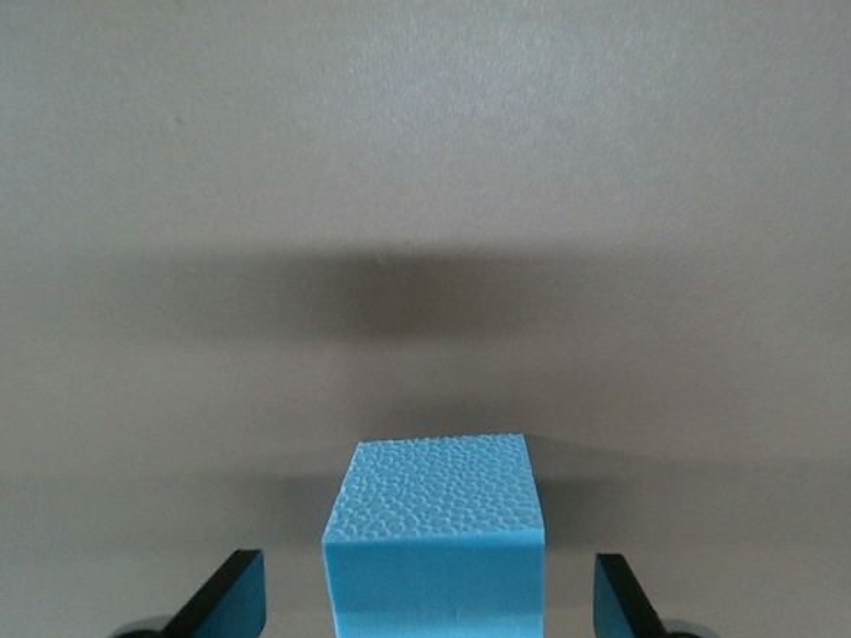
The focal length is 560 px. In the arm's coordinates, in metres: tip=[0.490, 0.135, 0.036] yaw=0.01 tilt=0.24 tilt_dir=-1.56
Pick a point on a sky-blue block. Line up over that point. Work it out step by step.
Sky-blue block: at (435, 534)
Where the gripper would land: (431, 564)
Error right in the picture ~ 0.003 m
Error up in the picture ~ 0.020 m
Picture right, in the arm's axes = (cos(yaw), sin(yaw)) = (cos(0.01), sin(0.01)) = (1.000, 0.010)
Picture up, in the arm's axes = (-sin(yaw), cos(yaw)) = (-0.010, 1.000)
Move = error right * picture right + error up * picture up = 0.003 * (1.000, 0.010) + 0.020 * (-0.010, 1.000) = (0.003, 0.020) m
Target = tip + move = (0.490, 0.135) + (0.003, 0.020) = (0.493, 0.155) m
Distance to move = sqrt(0.003**2 + 0.020**2) = 0.02022 m
Lined up to begin with (within 0.02 m)? 0.02022 >= 0.02, so no
